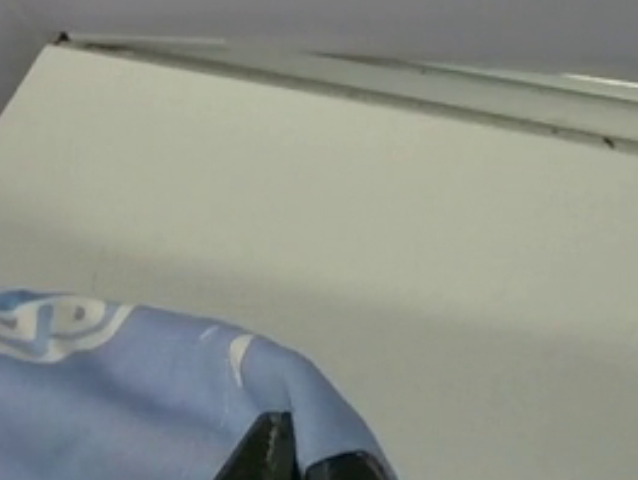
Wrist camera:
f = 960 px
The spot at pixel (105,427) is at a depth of 16.4 cm.
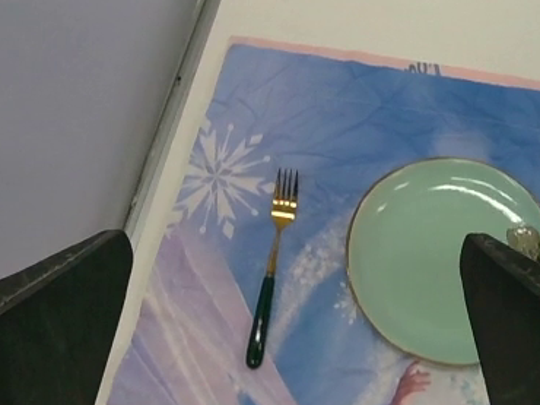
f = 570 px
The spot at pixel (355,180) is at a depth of 57.4 cm.
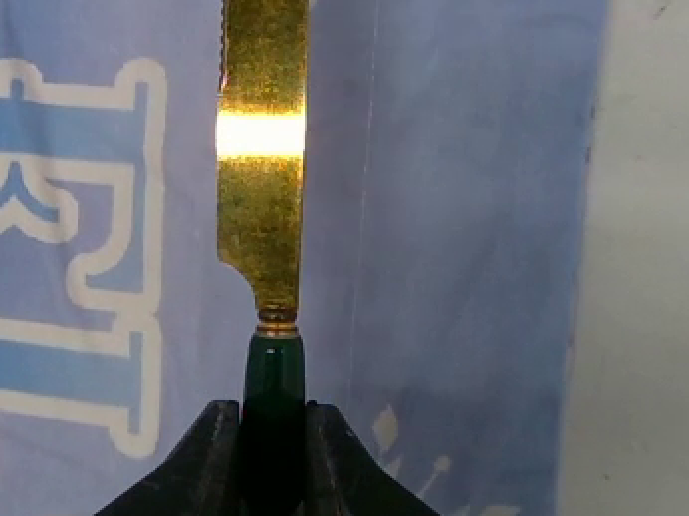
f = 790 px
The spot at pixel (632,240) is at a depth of 18.3 cm.
